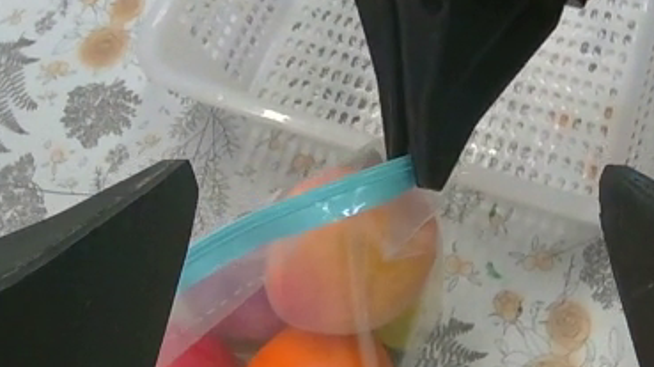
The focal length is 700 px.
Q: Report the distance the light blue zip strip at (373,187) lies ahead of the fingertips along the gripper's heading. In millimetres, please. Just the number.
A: 45
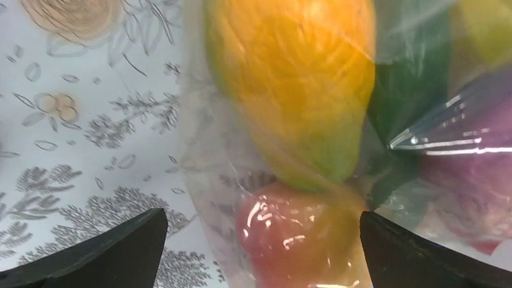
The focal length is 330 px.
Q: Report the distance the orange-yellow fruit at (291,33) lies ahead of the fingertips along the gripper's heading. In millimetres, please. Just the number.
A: 15
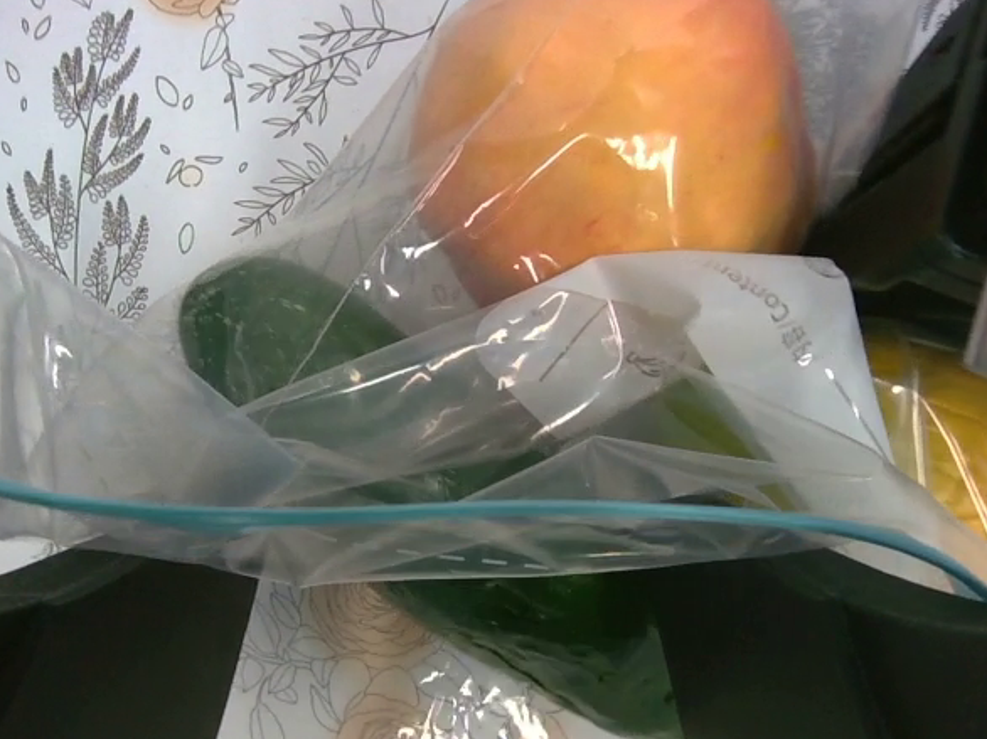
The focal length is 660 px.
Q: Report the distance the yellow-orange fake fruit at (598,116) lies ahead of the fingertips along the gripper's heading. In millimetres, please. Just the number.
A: 25
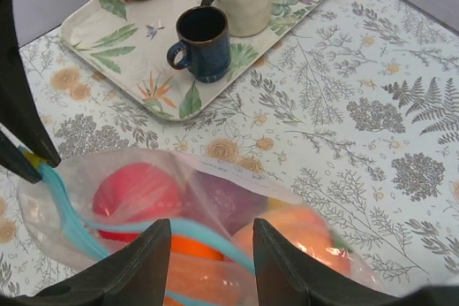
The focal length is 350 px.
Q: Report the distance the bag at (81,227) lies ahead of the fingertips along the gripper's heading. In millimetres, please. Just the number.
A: 25
